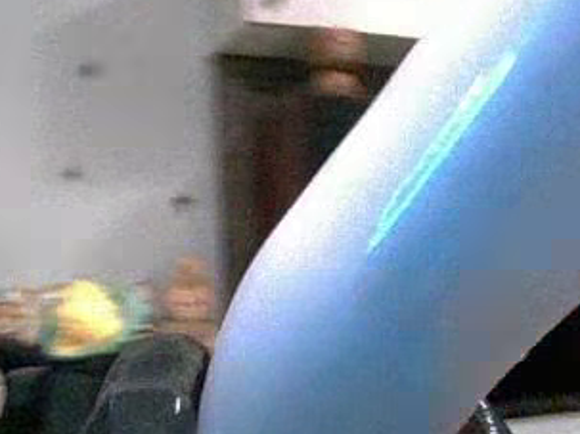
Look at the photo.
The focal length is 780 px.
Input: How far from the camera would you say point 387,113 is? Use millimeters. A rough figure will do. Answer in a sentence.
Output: Point 387,113 sits about 64mm away.
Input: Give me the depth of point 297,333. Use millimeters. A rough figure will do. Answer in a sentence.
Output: It's roughly 61mm from the lens.
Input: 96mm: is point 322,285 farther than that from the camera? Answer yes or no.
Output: no
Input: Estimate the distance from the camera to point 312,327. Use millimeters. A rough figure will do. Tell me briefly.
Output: 61mm from the camera.
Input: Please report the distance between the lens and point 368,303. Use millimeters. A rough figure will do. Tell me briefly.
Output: 59mm, roughly.
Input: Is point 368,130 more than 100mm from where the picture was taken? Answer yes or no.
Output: no
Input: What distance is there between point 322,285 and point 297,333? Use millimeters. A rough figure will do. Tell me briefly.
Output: Around 4mm, point to point.
